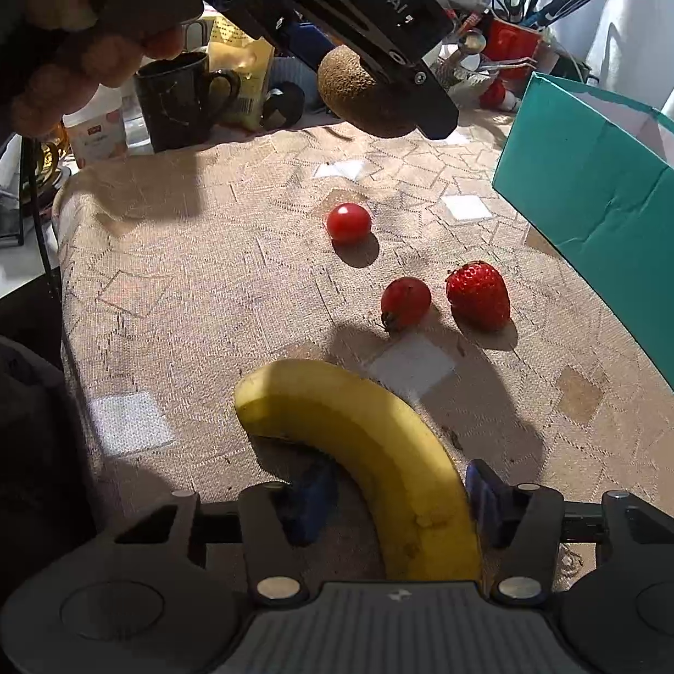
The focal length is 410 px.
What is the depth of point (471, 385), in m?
0.205
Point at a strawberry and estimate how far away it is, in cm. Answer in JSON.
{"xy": [478, 296], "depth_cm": 21.3}
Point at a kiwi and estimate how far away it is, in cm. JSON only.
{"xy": [353, 95], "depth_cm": 13.2}
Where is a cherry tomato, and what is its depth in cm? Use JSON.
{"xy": [350, 221], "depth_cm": 23.2}
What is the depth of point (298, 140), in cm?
31.5
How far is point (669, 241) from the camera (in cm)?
19.8
